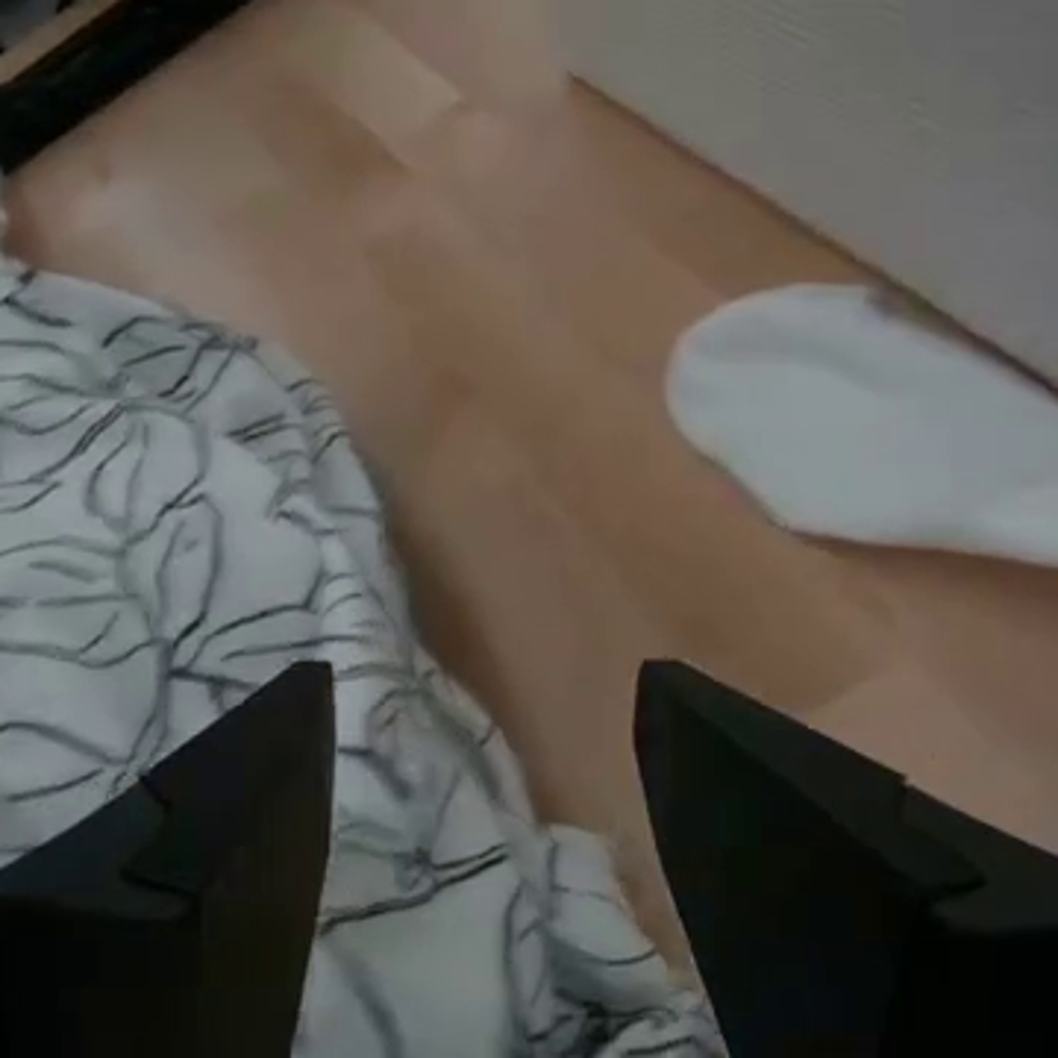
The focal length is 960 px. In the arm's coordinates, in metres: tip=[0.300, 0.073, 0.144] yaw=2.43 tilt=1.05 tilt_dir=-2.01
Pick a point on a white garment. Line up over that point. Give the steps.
White garment: pixel (886, 436)
Going straight down, the gripper lands at: (716, 963)
Gap right in the image ~ 0.073 m
Gap up in the image ~ 0.134 m
Image right, in the arm's axes = (cos(yaw), sin(yaw)) = (cos(2.43), sin(2.43)) = (-0.757, 0.653)
Image up, in the arm's axes = (-sin(yaw), cos(yaw)) = (-0.653, -0.757)
Move = gap right * image right + gap up * image up = 0.073 * (-0.757, 0.653) + 0.134 * (-0.653, -0.757) = (-0.143, -0.054) m
Target = tip + move = (0.300, 0.073) + (-0.143, -0.054) = (0.157, 0.019) m
Distance to move = sqrt((-0.143)**2 + (-0.054)**2) = 0.153 m
Already lined up (within 0.02 m)? 0.153 >= 0.02, so no
